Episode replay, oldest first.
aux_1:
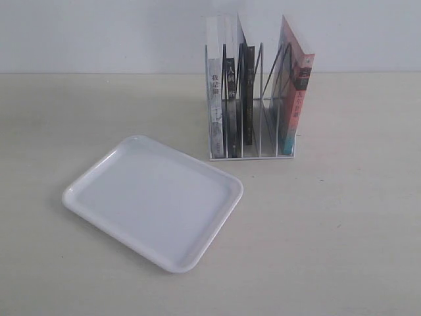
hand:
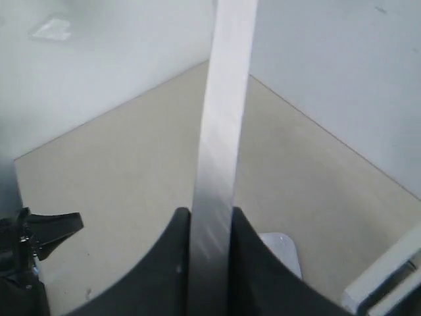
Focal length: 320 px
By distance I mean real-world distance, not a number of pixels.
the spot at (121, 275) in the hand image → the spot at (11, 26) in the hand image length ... 57.7 centimetres.
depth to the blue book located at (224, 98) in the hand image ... 9.2 centimetres.
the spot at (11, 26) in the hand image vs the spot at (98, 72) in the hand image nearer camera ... The spot at (11, 26) in the hand image.
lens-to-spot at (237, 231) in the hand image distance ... 9.6 centimetres.
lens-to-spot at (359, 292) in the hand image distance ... 35.2 centimetres.
